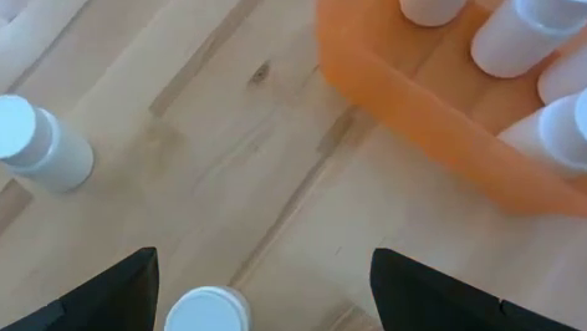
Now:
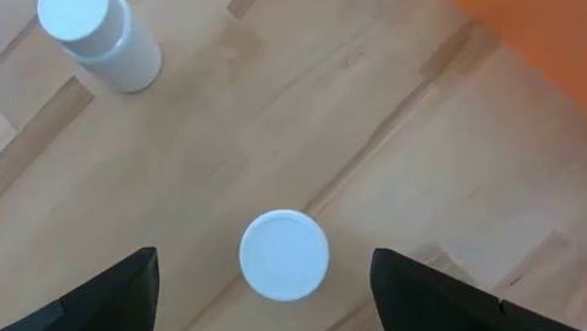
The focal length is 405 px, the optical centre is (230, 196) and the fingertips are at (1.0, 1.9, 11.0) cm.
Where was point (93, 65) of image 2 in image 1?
[29, 172]
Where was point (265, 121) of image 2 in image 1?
[190, 204]
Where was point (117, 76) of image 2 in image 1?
[52, 178]
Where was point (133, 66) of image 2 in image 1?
[66, 168]
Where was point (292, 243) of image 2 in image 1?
[210, 317]
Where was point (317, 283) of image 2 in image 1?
out of view
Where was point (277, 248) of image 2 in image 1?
[198, 324]
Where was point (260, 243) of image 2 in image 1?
[182, 321]
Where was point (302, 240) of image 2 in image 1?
[219, 314]
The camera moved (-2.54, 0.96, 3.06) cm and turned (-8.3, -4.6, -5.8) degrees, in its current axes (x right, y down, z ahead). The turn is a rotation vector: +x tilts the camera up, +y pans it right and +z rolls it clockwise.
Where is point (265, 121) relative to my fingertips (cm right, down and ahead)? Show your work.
In image 1: (190, 204)
Lens distortion: small
Without the rotation = (190, 204) rotated by (8.3, 4.6, 5.8) degrees = (225, 143)
Shift in x = 225 - 265 = -40 px
Pixels from centre = 225 - 230 = -5 px
Depth = (focal length × move right - pixels from centre × move ahead) / shift = (405 × (-2.54) - (-5) × 3.06) / (-40) = (-1028.7 - (-15.3)) / (-40) = -1013.4 / (-40) = 25.3 cm
Right of the camera = (x - centre x) × depth / focal length = (265 - 230) × 25.3 / 405 = 2.2 cm
Down from the camera = (y - centre y) × depth / focal length = (121 - 196) × 25.3 / 405 = -4.7 cm
From the fingertips = (right, down, depth) - fingertips = (2.2, -4.7, 25.3) - (1.0, 1.9, 11.0) = (1.2, -6.6, 14.3) cm
Would the fingertips close on that exact spot? no
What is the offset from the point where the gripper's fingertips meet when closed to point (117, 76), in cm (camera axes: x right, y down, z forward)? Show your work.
In image 1: (52, 178)
Lens distortion: small
Without the rotation = (52, 178) rotated by (8.3, 4.6, 5.8) degrees = (92, 104)
Shift in y = 104 - 76 = 28 px
Pixels from centre = 104 - 196 = -92 px
Depth = (focal length × move down - pixels from centre × move ahead) / shift = (405 × 0.96 - (-92) × 3.06) / 28 = (388.8 - (-281.52)) / 28 = 670.32 / 28 = 23.9 cm
Right of the camera = (x - centre x) × depth / focal length = (117 - 230) × 23.9 / 405 = -6.7 cm
Down from the camera = (y - centre y) × depth / focal length = (76 - 196) × 23.9 / 405 = -7.1 cm
From the fingertips = (right, down, depth) - fingertips = (-6.7, -7.1, 23.9) - (1.0, 1.9, 11.0) = (-7.7, -9.0, 12.9) cm
Would the fingertips close on that exact spot? no
